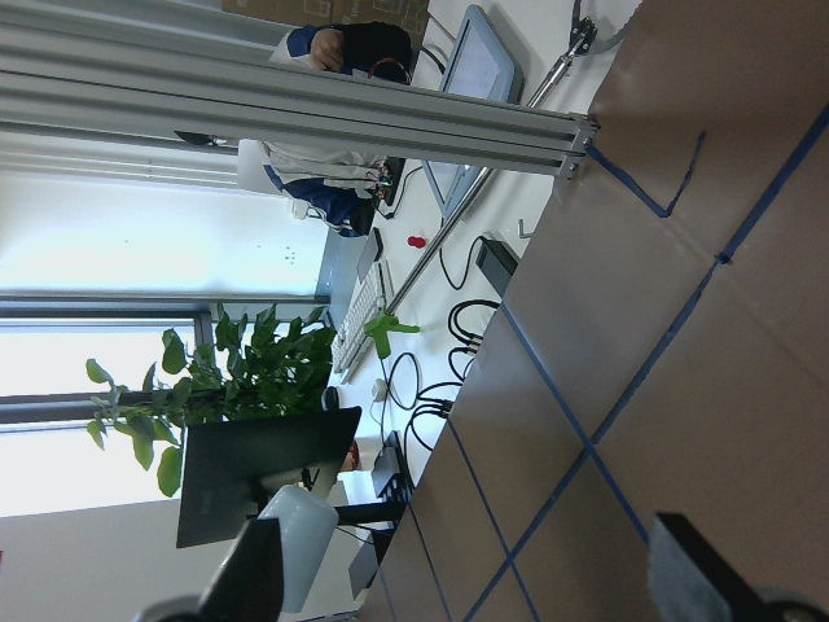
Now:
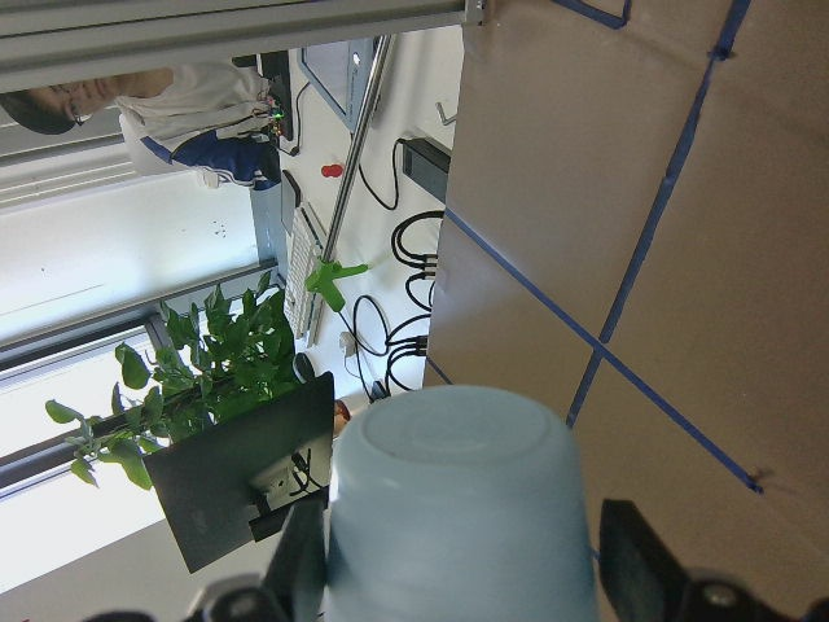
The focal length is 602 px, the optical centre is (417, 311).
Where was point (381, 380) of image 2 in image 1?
[399, 430]
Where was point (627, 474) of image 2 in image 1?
[582, 558]
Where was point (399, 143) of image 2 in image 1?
[480, 239]
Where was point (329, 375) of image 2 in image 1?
[359, 409]
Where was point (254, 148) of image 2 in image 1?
[352, 201]
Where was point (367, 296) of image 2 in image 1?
[410, 353]
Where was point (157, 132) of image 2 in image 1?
[277, 165]
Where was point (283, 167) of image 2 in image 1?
[374, 225]
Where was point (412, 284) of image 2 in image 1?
[454, 354]
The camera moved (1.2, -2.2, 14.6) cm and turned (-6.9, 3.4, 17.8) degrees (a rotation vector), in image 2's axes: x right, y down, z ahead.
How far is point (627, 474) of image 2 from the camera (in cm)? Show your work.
In image 1: (582, 558)
Lens distortion: small
With the camera's turn undone = (582, 558) rotated by (6.9, -3.4, -17.8) degrees = (593, 422)
Parallax in y = 422 − 474 = -52 px
Pixels from centre = 422 − 311 = 111 px
Depth = (focal length × move down − pixels from centre × move ahead) ÷ parallax = (602 × (-2.2) − 111 × 14.6) ÷ (-52) = (-1324.4 − 1620.6) ÷ (-52) = -2945 ÷ (-52) = 56.6 cm
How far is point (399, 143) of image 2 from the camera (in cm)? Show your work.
In image 1: (480, 239)
Lens distortion: small
With the camera's turn undone = (480, 239) rotated by (6.9, -3.4, -17.8) degrees = (409, 155)
Parallax in y = 155 − 143 = 12 px
Pixels from centre = 155 − 311 = -156 px
Depth = (focal length × move down − pixels from centre × move ahead) ÷ parallax = (602 × (-2.2) − (-156) × 14.6) ÷ 12 = (-1324.4 − (-2277.6)) ÷ 12 = 953.2 ÷ 12 = 79.4 cm
